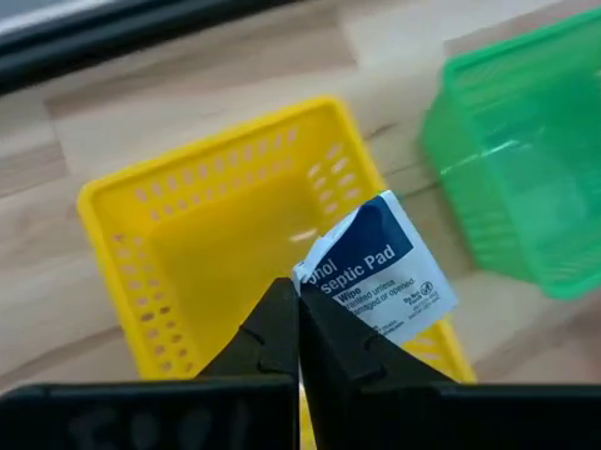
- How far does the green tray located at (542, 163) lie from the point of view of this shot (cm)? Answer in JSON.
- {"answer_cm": 25.2}
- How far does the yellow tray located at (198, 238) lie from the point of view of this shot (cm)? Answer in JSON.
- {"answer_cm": 20.5}
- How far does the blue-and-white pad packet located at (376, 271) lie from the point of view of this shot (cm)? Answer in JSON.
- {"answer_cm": 11.2}
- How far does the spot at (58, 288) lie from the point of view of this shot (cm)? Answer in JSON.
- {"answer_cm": 19.1}
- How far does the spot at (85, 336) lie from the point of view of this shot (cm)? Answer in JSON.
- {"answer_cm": 19.0}
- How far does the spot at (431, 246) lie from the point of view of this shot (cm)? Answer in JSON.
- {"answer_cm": 23.3}
